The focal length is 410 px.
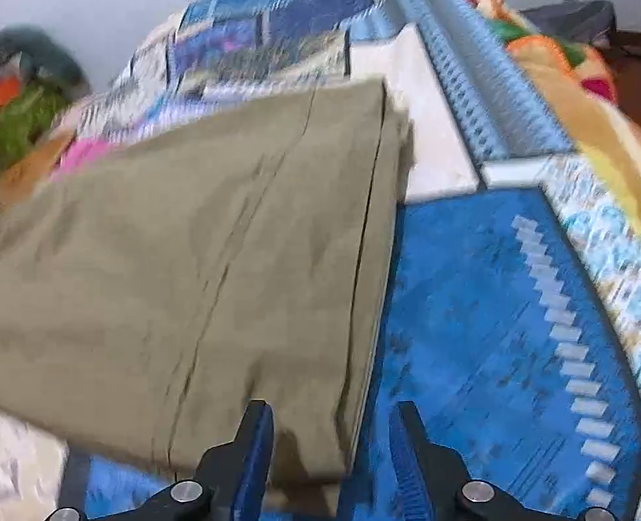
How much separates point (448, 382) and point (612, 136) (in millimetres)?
256

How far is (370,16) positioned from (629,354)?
552mm

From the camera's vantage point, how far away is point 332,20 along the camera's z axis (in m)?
0.572

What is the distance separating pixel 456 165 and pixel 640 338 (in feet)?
0.587

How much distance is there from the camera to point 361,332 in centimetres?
17.6

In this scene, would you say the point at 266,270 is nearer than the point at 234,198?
Yes

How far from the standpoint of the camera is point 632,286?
0.529 feet

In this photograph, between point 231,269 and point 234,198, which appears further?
point 234,198

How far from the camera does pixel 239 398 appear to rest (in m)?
0.146

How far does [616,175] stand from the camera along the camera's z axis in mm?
239

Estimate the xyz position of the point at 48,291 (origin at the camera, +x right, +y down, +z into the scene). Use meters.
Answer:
(-0.153, 0.012, 0.196)

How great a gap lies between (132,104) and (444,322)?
2.373 feet

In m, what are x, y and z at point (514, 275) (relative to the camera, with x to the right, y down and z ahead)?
(0.101, 0.006, 0.199)

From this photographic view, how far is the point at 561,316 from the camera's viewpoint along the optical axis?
0.170m

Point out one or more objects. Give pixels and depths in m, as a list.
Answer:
- quilt (474, 340): 0.180 m

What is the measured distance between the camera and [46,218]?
24.4cm

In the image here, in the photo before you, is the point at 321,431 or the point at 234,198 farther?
the point at 234,198

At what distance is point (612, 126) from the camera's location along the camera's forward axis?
26.5cm
